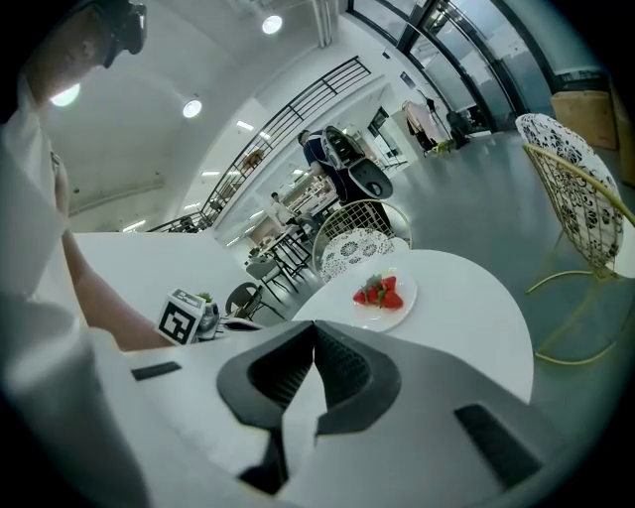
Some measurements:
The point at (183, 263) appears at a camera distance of 250.7 cm.
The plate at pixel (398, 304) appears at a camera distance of 23.5 cm.
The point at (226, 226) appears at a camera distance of 523.2 cm.
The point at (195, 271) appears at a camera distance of 265.9 cm.
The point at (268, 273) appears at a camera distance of 223.0 cm.
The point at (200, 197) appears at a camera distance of 499.2 cm.
